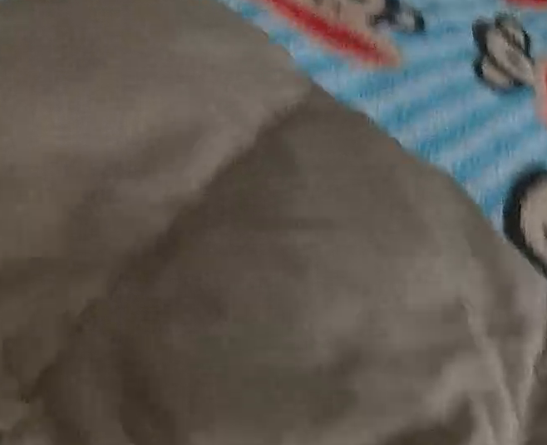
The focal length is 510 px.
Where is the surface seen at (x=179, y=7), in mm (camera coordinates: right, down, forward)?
(-31, -65, 145)

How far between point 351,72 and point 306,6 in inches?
1.27

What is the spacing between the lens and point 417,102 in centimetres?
17.1

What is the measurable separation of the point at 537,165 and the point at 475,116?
0.109ft

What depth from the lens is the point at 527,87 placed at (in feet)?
0.688

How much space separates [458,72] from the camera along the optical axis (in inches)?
7.50

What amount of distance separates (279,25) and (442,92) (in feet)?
0.213

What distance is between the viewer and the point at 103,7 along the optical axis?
134mm

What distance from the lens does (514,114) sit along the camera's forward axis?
0.636 feet

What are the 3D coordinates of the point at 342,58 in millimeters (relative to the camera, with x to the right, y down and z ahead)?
(20, -55, 166)

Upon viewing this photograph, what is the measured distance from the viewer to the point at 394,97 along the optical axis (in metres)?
0.167

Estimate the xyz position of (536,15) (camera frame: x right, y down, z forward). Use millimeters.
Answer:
(141, -129, 257)

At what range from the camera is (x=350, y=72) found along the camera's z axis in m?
0.164

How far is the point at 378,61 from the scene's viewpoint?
0.172 metres

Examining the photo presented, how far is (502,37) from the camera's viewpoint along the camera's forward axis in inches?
8.76
